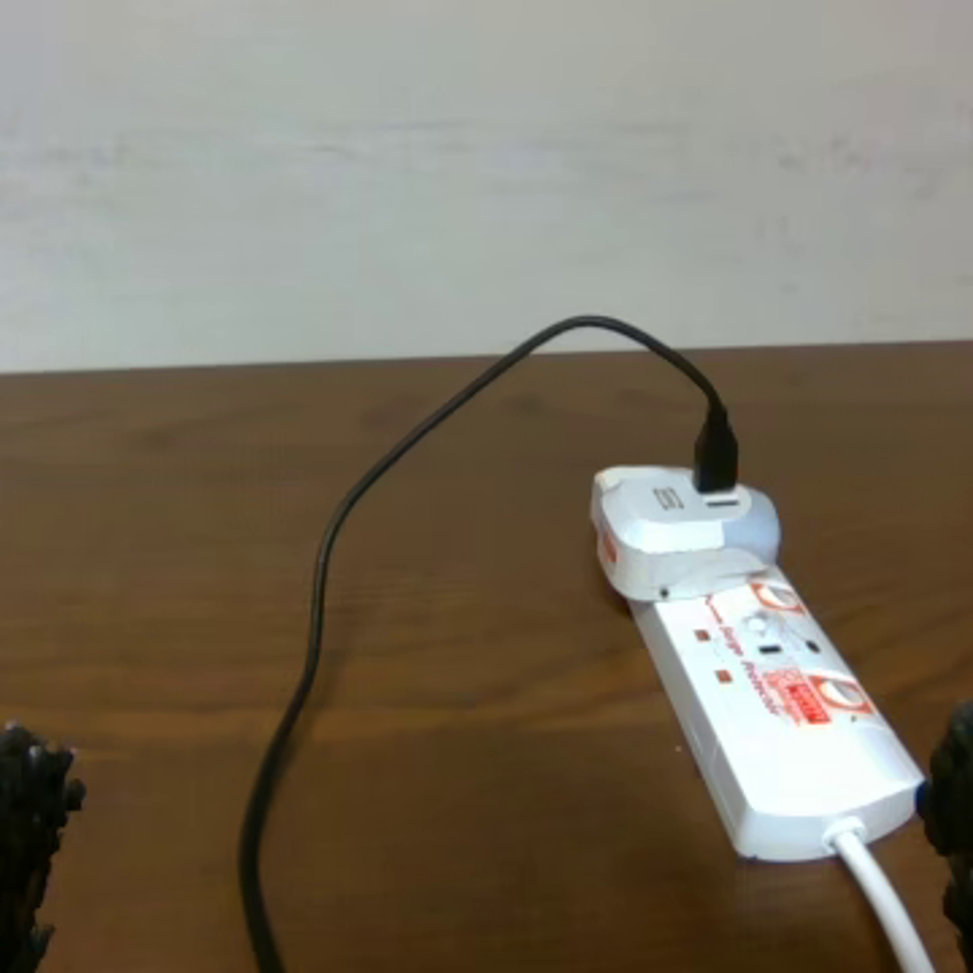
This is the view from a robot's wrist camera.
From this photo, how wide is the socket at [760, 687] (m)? 0.065 meters
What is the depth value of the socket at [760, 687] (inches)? 12.1 inches
